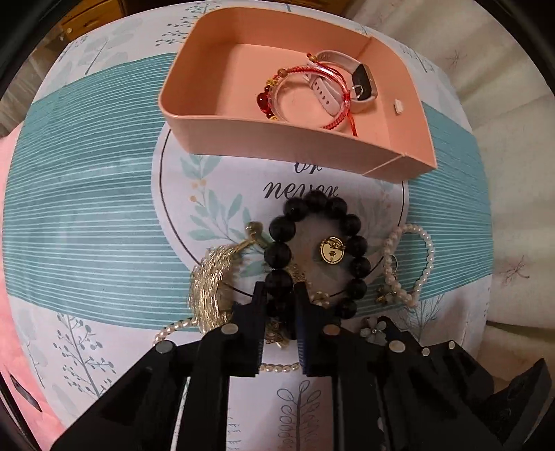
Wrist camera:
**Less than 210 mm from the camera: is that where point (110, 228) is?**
Yes

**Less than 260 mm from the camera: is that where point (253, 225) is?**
Yes

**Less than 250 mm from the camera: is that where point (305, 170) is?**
Yes

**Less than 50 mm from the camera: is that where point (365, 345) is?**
No

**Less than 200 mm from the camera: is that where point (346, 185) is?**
Yes

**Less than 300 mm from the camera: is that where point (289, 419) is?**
Yes

